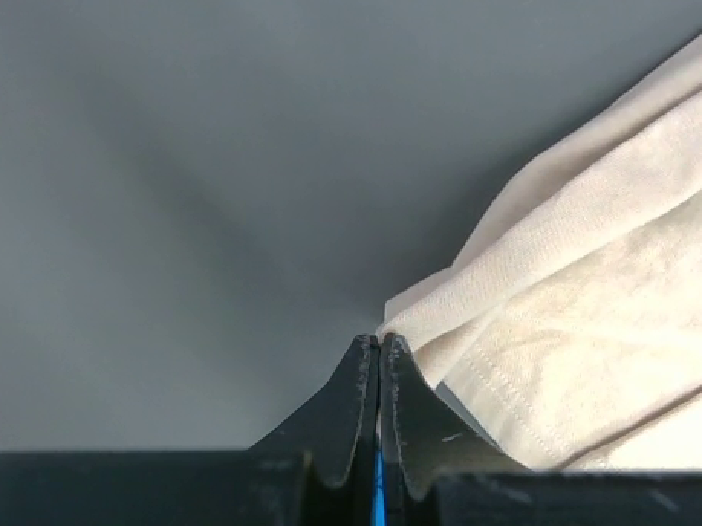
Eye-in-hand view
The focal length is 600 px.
Question: Find the distance between point column 630, row 428 and the camera. Measure in inches. Return JSON.
Answer: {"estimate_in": 9.0}

Question: Could you figure out which of point column 568, row 14 and point column 256, row 256 is farther away? Return JSON.
Answer: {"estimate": "point column 256, row 256"}

Question: Which of the two, point column 403, row 257 or point column 5, row 353, is further from the camera? Return JSON.
Answer: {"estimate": "point column 5, row 353"}

